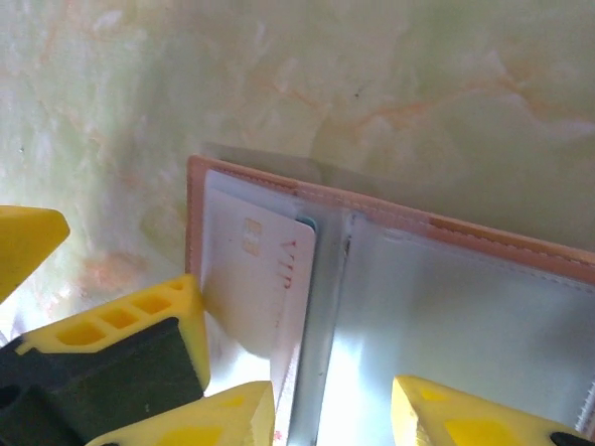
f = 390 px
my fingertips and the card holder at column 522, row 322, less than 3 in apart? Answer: Yes.
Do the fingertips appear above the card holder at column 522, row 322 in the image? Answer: No.
